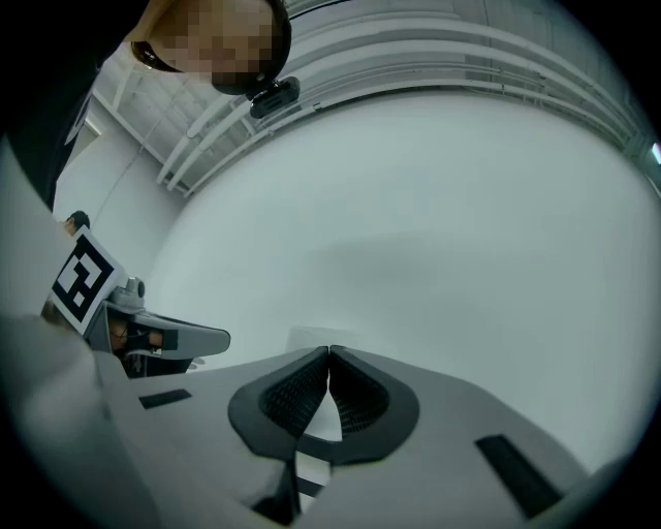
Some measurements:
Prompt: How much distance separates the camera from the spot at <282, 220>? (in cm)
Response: 39.2 cm

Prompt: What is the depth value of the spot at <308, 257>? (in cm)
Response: 29.8 cm

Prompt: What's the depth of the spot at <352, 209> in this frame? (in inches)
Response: 12.5 in

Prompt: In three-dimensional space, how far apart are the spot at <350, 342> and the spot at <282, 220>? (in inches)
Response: 13.1 in

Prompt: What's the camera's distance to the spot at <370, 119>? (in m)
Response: 0.576 m

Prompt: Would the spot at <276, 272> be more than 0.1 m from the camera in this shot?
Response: yes

